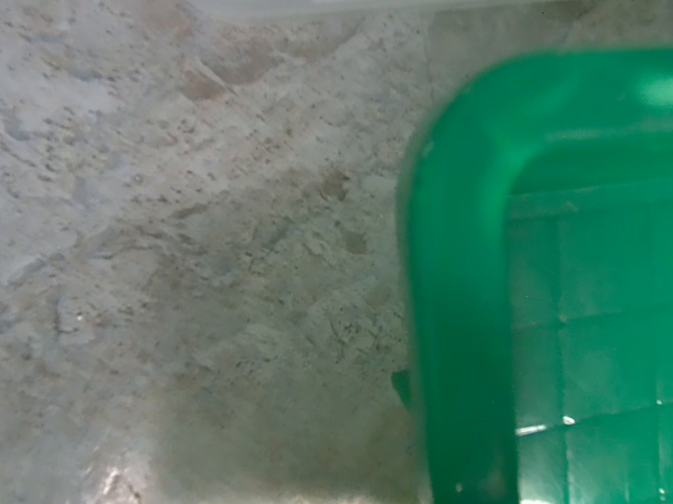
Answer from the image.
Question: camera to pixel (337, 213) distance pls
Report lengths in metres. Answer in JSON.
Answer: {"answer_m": 0.117}

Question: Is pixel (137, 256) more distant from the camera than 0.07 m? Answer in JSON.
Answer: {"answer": true}

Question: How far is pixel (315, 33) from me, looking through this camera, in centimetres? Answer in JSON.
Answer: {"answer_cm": 11.4}

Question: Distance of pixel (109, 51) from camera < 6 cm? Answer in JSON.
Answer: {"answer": false}

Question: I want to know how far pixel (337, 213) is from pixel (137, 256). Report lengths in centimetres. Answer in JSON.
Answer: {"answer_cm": 4.4}

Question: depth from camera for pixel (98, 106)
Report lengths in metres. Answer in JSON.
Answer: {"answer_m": 0.113}

